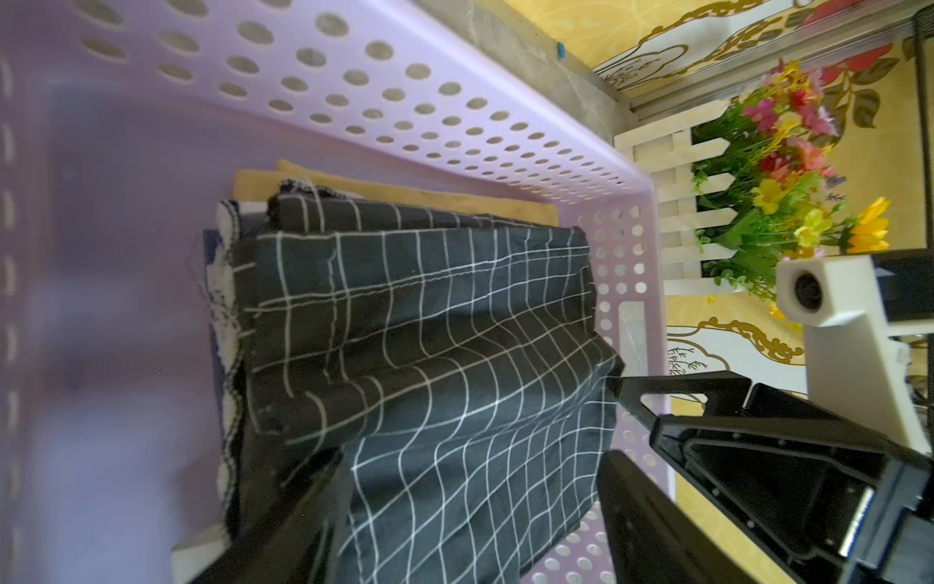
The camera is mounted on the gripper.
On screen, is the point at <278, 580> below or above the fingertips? Below
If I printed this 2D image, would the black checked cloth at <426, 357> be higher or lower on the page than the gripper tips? Higher
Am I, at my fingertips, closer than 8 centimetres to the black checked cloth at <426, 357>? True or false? True
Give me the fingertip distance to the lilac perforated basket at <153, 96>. 14.9 centimetres
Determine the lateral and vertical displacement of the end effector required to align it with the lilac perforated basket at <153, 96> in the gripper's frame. 10.3 centimetres left, then 9.1 centimetres up
